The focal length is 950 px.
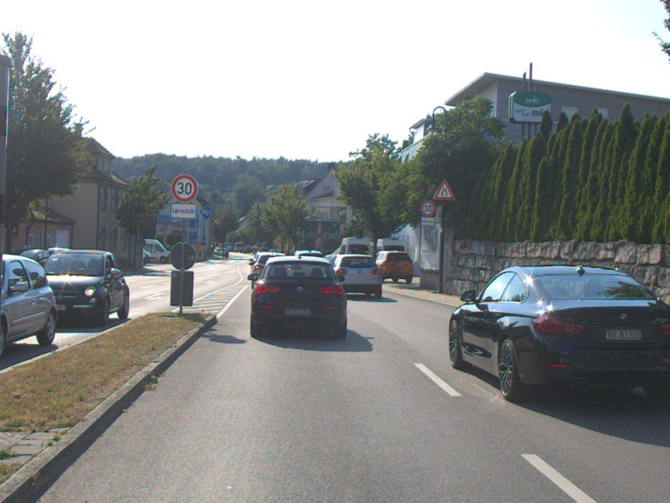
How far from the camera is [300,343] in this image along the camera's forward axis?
1643 centimetres

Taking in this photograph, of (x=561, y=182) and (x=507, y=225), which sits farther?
(x=507, y=225)

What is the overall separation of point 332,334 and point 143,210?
187ft

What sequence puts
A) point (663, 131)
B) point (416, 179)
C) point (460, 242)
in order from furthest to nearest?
point (416, 179)
point (460, 242)
point (663, 131)

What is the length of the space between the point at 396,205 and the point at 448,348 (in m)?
26.4

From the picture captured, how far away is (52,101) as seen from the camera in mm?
45123

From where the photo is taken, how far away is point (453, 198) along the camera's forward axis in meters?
36.9

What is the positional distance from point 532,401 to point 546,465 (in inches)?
102

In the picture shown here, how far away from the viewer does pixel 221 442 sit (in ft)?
25.2

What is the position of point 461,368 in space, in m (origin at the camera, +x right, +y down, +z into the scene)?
(1.69, 1.49, 12.75)

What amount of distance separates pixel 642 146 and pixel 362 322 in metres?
8.08

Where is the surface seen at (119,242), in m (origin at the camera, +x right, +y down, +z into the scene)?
(-17.56, -0.69, 76.70)

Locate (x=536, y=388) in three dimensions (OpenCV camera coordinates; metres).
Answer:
(2.00, 1.30, 9.48)

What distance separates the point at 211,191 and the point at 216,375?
9.81 meters

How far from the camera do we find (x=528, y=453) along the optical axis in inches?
294

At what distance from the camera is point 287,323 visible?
53.5ft

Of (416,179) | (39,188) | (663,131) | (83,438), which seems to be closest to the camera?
(83,438)

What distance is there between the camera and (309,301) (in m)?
16.4

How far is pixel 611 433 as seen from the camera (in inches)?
329

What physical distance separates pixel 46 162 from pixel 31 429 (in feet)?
123

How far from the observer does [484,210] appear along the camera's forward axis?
34.4 metres

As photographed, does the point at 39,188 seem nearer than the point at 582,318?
No

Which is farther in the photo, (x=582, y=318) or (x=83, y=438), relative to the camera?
(x=582, y=318)
